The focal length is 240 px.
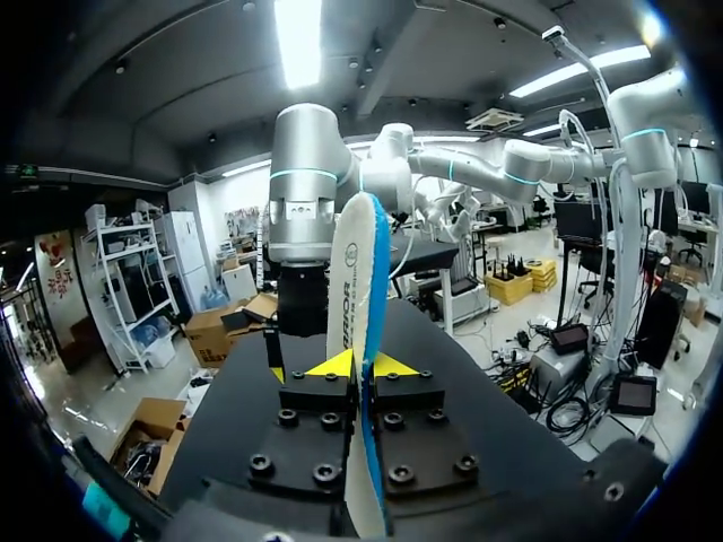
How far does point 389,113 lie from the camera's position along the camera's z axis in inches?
165.48

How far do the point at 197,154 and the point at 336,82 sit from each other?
10.318ft

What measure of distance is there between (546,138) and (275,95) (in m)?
6.63

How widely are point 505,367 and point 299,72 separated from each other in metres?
2.84

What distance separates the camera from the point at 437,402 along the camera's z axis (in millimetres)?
73

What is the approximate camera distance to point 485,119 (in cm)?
369.9

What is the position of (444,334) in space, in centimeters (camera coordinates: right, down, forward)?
(22.0, 19.1, 60.7)

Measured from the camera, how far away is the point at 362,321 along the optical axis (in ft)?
0.34

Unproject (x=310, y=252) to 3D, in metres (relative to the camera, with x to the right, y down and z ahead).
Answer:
(-0.068, -0.016, 0.297)

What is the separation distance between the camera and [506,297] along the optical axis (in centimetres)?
202.7

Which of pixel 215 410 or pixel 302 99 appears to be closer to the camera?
pixel 215 410

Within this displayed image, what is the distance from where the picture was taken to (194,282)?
338.4 cm

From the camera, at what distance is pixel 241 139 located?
3.80 m

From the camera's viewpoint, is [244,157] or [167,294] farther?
[244,157]

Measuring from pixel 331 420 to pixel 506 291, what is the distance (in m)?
2.41

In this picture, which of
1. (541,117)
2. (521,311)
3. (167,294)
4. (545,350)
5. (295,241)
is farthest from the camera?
(541,117)

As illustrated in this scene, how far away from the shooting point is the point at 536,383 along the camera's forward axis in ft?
2.83

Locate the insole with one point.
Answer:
(356,271)
